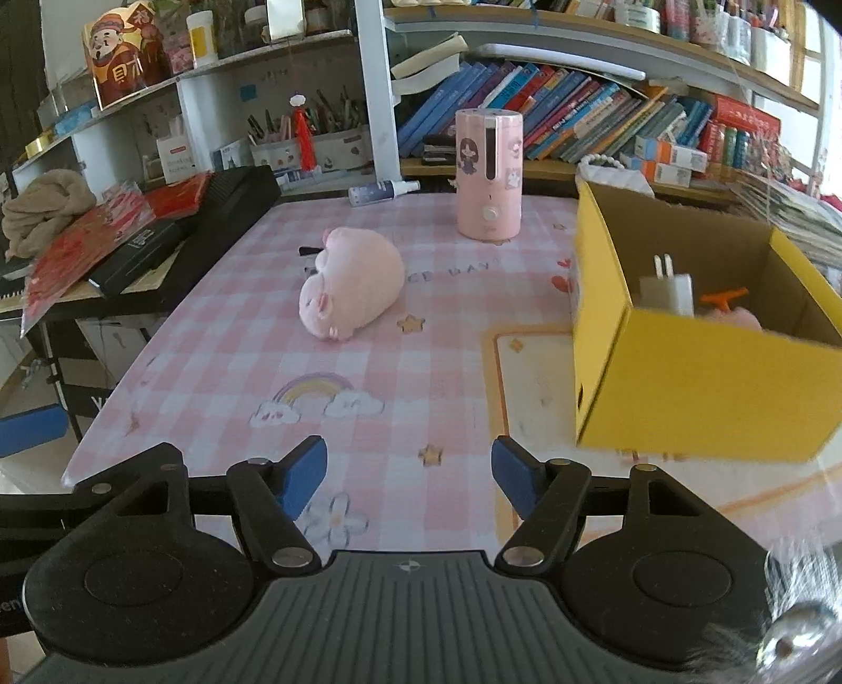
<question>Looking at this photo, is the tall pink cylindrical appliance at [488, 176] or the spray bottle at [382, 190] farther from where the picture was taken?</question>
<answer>The spray bottle.</answer>
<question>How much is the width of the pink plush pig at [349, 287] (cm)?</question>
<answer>About 7.4 cm.</answer>
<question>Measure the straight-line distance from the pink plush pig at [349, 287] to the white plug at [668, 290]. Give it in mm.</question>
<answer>256 mm or so.</answer>
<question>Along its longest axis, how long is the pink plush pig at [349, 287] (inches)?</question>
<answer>My estimate is 4.1 in.</answer>
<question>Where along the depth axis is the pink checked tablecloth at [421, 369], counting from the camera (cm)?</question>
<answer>I'd say 32.1 cm.</answer>
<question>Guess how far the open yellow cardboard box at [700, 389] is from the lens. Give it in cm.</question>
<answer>Depth: 18.6 cm.</answer>
